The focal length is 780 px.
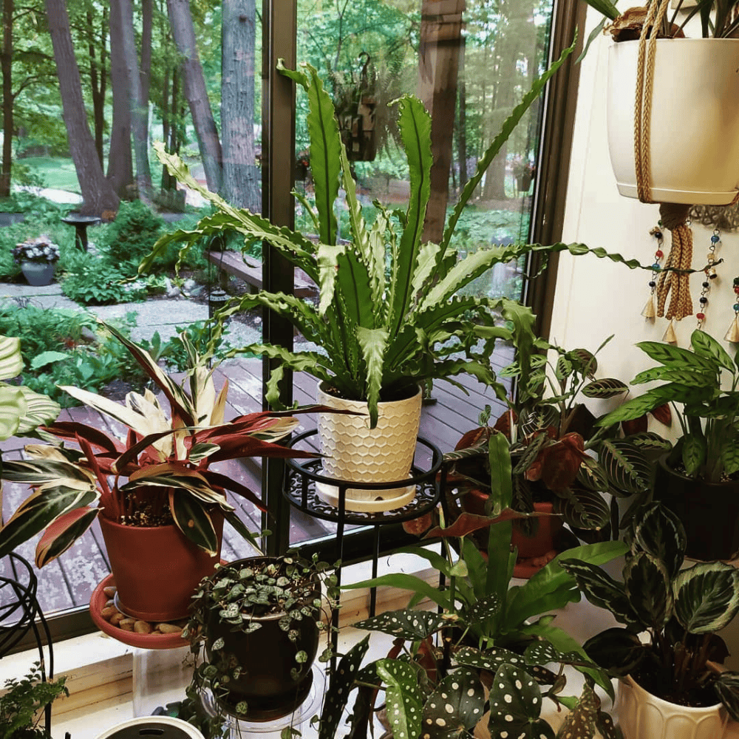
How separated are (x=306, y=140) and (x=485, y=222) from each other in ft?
2.00

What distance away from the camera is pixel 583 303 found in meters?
2.11

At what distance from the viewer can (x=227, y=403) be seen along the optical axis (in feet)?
6.04

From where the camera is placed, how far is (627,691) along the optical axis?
1493 mm

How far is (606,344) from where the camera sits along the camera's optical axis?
2051mm

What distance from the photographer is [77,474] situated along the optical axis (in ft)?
4.08

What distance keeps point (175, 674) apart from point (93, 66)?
1.16m

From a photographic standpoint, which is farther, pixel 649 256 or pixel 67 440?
pixel 649 256

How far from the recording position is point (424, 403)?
2121 mm

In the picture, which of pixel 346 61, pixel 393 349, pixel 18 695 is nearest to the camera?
pixel 18 695

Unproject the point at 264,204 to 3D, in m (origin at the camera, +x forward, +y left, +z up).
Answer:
(1.73, 0.23, 0.37)

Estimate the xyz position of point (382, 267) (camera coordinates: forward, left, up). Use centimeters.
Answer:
(151, -3, 20)

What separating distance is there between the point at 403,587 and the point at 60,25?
49.7 inches

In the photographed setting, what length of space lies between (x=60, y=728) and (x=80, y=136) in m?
1.20

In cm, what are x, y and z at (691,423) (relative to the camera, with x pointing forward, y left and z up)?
(161, -66, -11)

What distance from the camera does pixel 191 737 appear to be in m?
1.21

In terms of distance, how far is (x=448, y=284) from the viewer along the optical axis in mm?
1456

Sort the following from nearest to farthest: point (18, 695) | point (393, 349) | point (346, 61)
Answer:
1. point (18, 695)
2. point (393, 349)
3. point (346, 61)

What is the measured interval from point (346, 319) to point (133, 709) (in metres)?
0.93

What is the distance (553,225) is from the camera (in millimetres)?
2158

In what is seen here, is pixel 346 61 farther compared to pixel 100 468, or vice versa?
pixel 346 61

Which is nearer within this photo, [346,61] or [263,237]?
[263,237]

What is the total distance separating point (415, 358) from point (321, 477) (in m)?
0.29
